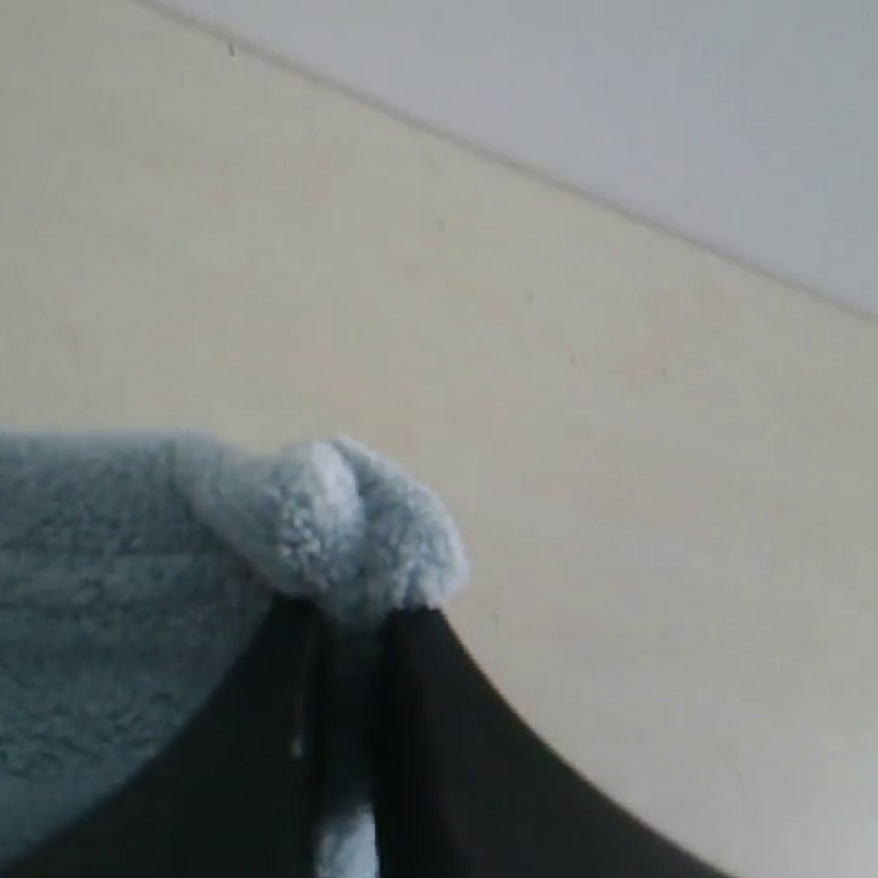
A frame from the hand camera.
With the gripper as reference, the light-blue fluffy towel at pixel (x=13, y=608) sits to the left.
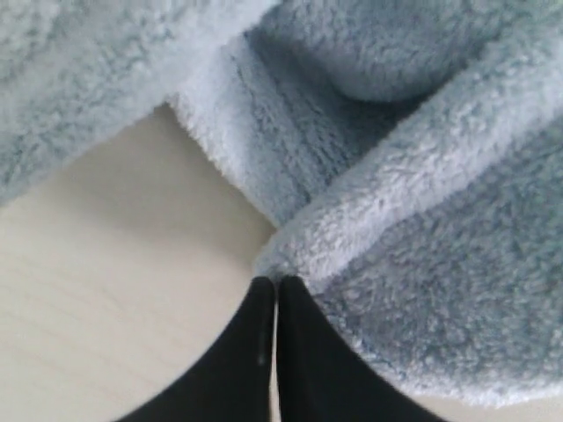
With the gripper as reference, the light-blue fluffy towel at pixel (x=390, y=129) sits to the right.
